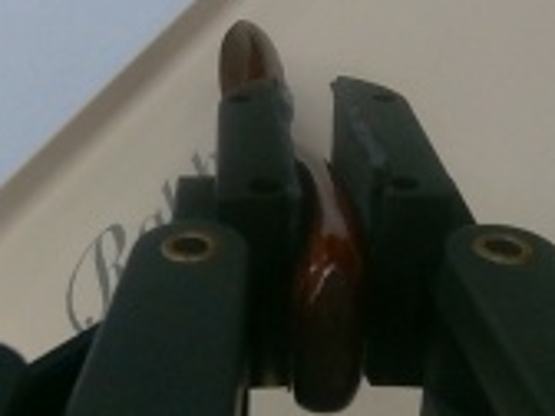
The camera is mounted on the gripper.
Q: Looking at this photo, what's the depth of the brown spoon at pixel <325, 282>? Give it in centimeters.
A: 8.7
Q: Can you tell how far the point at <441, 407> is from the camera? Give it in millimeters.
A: 85
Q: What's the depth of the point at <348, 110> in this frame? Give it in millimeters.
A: 110
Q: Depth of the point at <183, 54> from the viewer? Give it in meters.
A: 0.253
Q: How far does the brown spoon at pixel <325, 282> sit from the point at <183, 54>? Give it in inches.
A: 7.2
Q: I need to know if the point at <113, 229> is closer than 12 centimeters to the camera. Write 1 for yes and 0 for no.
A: 0
